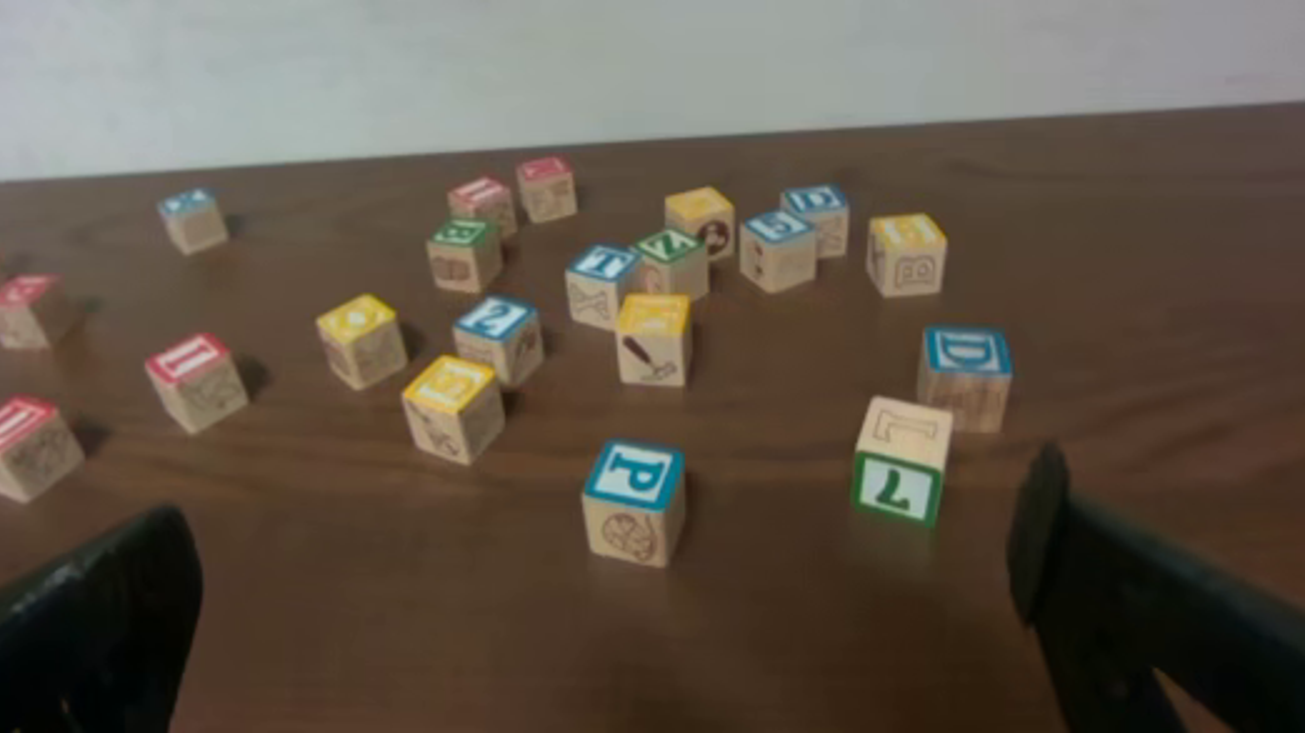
The yellow block at x=651, y=311 lies at roughly 14.6 inches from the camera.
The yellow-faced cube at x=451, y=396 has a depth from the camera of 13.2 inches.
Measured across, the yellow-faced cube at x=451, y=396 comes to 1.8 inches.
